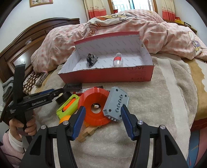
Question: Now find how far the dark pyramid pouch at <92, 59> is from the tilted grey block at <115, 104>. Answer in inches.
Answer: 7.6 in

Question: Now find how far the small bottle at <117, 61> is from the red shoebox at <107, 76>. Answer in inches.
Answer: 2.3 in

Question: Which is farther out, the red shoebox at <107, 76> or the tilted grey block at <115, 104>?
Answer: the red shoebox

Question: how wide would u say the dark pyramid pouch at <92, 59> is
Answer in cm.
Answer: 3.8 cm

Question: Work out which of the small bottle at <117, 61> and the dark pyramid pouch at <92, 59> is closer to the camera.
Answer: the small bottle

